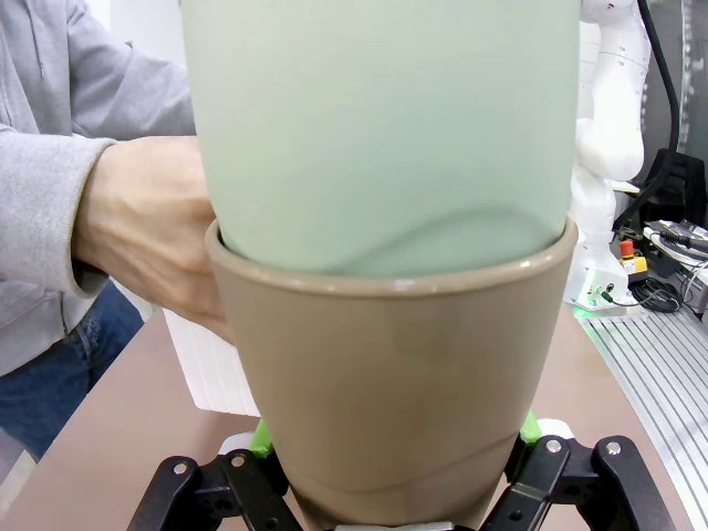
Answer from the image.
[request] Which is at less depth: point (456,136) or point (169,437)?
[reply] point (456,136)
[request] distance camera point (501,263)
I need it in centimetres.
[reply] 6.4 centimetres
[request] Given point (127,34) and point (683,383), return the one farther from the camera.
[reply] point (127,34)
[request] Give an estimate of the distance between point (683,383) and point (169,437). I need it in centimetres.
[reply] 81.4 centimetres
[request] Estimate the distance that separates point (105,511) and point (501,263). I need it in centimetres.
[reply] 35.6 centimetres
[request] If I'm looking through this camera, how far away is point (105,511)? I need it in centimetres.
[reply] 24.4 centimetres
[request] From this vantage point, how far off is point (229,487)? I need it in centimetres.
[reply] 8.5 centimetres
[request] What is the true 3D distance from point (127,34) to point (229,487)? I need it in centimetres.
[reply] 219.9 centimetres
